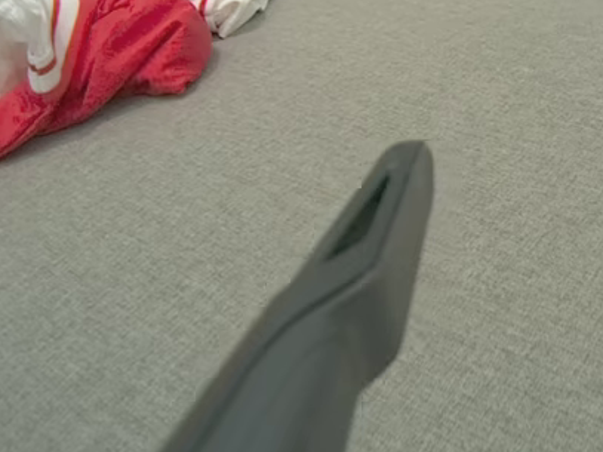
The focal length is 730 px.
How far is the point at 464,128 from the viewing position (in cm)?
33.2

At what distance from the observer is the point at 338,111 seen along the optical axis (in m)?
0.377

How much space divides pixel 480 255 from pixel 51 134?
0.915 ft

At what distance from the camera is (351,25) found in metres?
0.468

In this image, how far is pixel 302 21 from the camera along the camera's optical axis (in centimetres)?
49.3

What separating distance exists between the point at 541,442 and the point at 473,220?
97mm

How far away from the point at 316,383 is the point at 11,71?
426 millimetres

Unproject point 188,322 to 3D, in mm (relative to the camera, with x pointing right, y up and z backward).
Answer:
(-37, -33, -298)

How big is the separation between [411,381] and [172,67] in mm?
265

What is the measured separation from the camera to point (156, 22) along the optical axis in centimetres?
44.7

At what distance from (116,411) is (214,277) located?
5.6 centimetres

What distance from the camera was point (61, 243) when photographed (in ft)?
1.199

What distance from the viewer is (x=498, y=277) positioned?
25.6 cm

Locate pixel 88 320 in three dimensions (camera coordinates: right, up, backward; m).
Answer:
(-0.075, -0.033, -0.320)

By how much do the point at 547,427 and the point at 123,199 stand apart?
0.233 m

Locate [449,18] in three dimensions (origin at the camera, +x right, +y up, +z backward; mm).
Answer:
(86, 126, -440)

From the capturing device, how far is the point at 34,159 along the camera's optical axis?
439 millimetres

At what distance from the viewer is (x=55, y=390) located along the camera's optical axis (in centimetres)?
30.0
